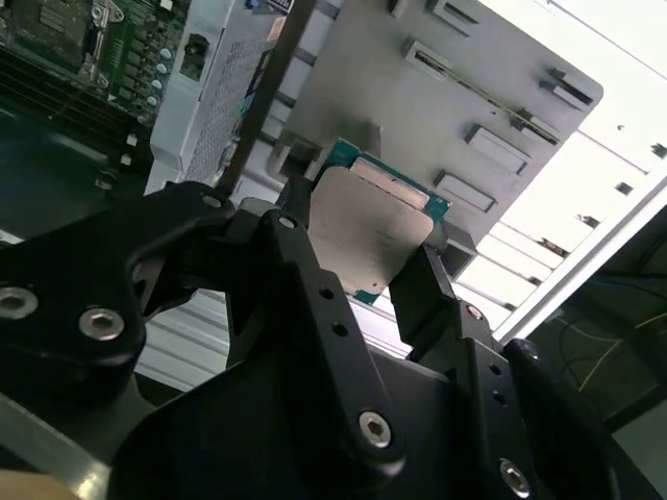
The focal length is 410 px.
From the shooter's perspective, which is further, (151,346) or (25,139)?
(151,346)

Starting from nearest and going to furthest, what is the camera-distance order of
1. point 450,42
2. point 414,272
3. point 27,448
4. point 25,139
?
point 27,448 < point 414,272 < point 450,42 < point 25,139

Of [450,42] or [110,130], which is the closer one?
[450,42]

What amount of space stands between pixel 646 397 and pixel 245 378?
2037mm

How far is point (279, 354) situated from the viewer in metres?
0.079

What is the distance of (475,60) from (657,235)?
4.028 feet

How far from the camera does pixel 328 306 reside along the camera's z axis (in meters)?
0.084

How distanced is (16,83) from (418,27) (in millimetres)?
340

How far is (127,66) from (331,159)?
0.929 ft

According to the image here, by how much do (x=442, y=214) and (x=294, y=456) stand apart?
102 millimetres

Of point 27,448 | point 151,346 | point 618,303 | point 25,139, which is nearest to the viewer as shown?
point 27,448

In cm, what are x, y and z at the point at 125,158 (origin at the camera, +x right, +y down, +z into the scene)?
(-18.1, -7.7, 36.0)

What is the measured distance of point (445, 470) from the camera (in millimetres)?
70

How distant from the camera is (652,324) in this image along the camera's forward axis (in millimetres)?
1399

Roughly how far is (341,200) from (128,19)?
0.960ft

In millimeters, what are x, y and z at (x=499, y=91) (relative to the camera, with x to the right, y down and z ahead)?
(138, -128, 336)

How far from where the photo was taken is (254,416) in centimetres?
6.5

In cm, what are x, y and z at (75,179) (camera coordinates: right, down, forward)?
(-21.0, -5.5, 33.6)

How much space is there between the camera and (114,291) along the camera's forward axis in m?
0.068

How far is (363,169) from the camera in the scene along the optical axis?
0.440 feet

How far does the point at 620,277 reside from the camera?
126.9 cm

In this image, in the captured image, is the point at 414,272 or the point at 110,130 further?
the point at 110,130

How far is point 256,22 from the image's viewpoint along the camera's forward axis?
9.17 inches
